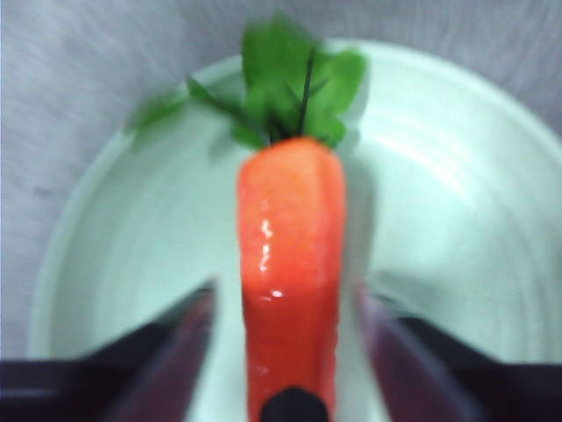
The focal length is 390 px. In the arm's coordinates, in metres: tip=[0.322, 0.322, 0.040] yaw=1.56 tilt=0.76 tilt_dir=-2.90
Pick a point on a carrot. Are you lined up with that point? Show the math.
Carrot: pixel (290, 265)
Going straight down, the gripper lands at: (287, 286)
Gap right in the picture ≈ 0.004 m
Gap up in the picture ≈ 0.003 m
Picture right, in the arm's axes = (cos(yaw), sin(yaw)) = (cos(1.56), sin(1.56)) = (0.011, 1.000)
Picture up, in the arm's axes = (-sin(yaw), cos(yaw)) = (-1.000, 0.011)
Move = gap right × picture right + gap up × picture up = 0.004 × (0.011, 1.000) + 0.003 × (-1.000, 0.011) = (-0.003, 0.004) m
New position = tip + move = (0.322, 0.322) + (-0.003, 0.004) = (0.319, 0.326) m
Length of the move = √((-0.003)² + 0.004²) = 0.005 m
Lined up (within 0.02 m)? 0.005 < 0.02, so yes
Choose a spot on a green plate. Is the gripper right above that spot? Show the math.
Green plate: pixel (457, 221)
Going straight down, the gripper lands at: (287, 286)
Gap right in the picture ≈ 0.060 m
Gap up in the picture ≈ 0.026 m
Picture right, in the arm's axes = (cos(yaw), sin(yaw)) = (cos(1.56), sin(1.56)) = (0.011, 1.000)
Picture up, in the arm's axes = (-sin(yaw), cos(yaw)) = (-1.000, 0.011)
Move = gap right × picture right + gap up × picture up = 0.060 × (0.011, 1.000) + 0.026 × (-1.000, 0.011) = (-0.025, 0.060) m
New position = tip + move = (0.322, 0.322) + (-0.025, 0.060) = (0.297, 0.382) m
Length of the move = √((-0.025)² + 0.060²) = 0.065 m
Lined up (within 0.02 m)? 0.065 ≥ 0.02, so no
